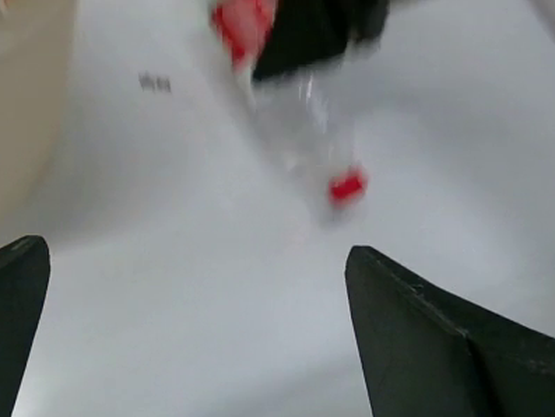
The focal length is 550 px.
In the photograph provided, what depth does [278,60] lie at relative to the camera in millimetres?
413

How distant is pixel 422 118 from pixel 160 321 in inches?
14.03

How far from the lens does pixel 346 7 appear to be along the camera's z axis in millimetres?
376

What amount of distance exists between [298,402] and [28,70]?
30.8 centimetres

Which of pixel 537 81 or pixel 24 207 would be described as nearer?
pixel 24 207

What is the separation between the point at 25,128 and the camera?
305 millimetres

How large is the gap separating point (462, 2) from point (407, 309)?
68.9cm

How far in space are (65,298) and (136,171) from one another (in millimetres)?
119

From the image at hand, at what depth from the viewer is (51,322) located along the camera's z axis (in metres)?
0.38

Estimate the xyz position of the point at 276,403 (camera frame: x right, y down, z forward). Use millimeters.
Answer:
(-2, 148, 422)

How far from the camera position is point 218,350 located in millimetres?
420

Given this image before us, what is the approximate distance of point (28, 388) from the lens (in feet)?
1.17

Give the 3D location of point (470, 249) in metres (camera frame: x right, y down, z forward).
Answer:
(0.185, 0.039, 0.553)

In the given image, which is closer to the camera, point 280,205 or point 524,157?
point 280,205

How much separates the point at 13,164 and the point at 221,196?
0.18m

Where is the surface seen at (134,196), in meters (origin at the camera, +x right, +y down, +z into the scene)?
(-0.116, -0.010, 0.438)

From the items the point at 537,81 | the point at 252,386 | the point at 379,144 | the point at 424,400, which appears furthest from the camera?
the point at 537,81

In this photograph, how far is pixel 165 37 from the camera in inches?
20.07

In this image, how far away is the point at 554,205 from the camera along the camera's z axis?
624 mm

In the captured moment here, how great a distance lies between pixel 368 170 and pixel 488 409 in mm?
476

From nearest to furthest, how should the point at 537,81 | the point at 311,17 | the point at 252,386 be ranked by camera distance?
the point at 311,17, the point at 252,386, the point at 537,81

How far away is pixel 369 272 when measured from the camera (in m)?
0.13
